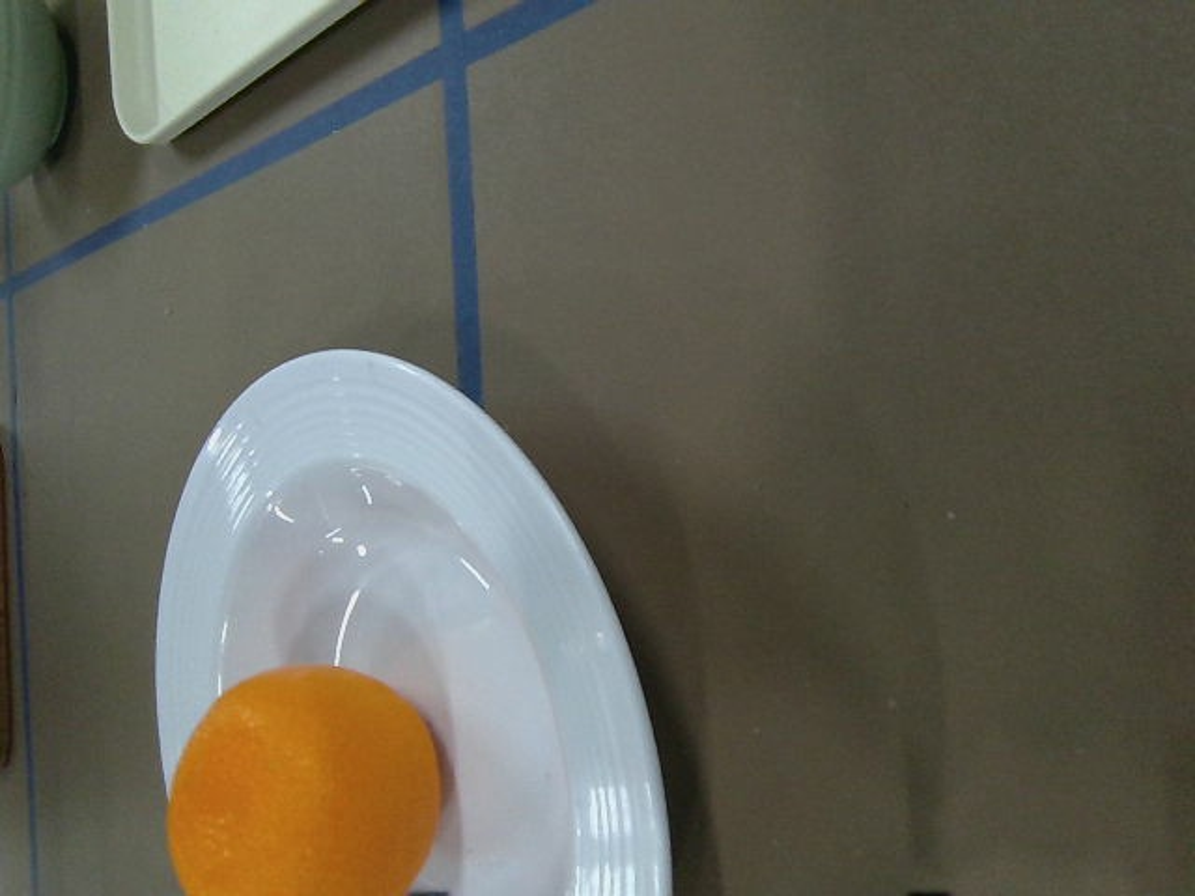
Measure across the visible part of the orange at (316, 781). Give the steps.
Real span ≈ 6.9 cm
Edges: (174, 781), (439, 781)
Apparent span = 439 − 174 = 265 px
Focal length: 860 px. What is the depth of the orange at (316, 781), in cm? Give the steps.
Distance = focal length × real span ÷ apparent span = 860 × 6.9 ÷ 265 = 22.4 cm
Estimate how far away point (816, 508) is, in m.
0.183
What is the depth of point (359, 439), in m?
0.236
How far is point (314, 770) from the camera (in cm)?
21.5
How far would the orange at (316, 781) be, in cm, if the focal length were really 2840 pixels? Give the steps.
Distance = focal length × real span ÷ apparent span = 2840 × 6.9 ÷ 265 = 73.9 cm
